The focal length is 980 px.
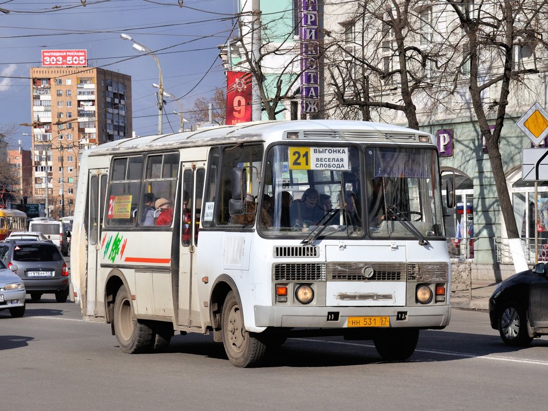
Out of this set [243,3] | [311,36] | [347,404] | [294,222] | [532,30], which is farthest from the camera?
[243,3]

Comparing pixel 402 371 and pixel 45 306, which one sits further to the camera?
pixel 45 306

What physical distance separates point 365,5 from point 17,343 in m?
13.7

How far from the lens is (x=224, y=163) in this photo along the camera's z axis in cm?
1138

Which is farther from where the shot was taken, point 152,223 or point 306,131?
point 152,223

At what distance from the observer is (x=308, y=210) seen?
34.5 feet

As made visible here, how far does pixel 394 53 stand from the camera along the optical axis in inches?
993

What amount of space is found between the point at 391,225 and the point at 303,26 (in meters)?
23.7

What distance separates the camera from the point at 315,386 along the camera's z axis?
31.0ft

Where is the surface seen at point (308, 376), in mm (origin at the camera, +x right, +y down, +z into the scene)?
(362, 1776, 10208)

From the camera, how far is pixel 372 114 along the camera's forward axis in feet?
106

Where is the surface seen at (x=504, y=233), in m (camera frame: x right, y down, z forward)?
(6.78, 0.82, 28.95)

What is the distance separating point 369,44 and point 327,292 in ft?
72.9

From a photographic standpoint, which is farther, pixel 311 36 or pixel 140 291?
pixel 311 36

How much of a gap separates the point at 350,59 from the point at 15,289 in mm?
12081

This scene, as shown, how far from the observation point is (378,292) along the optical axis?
415 inches

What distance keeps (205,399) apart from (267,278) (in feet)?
6.16

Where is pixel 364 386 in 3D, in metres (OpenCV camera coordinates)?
(0.87, 1.73, 9.43)

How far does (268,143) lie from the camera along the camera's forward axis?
10.6m

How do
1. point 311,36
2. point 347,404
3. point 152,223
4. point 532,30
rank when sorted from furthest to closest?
point 311,36, point 532,30, point 152,223, point 347,404

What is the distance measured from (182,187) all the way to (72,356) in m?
2.76

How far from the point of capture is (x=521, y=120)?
19.4 meters

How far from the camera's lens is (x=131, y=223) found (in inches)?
521
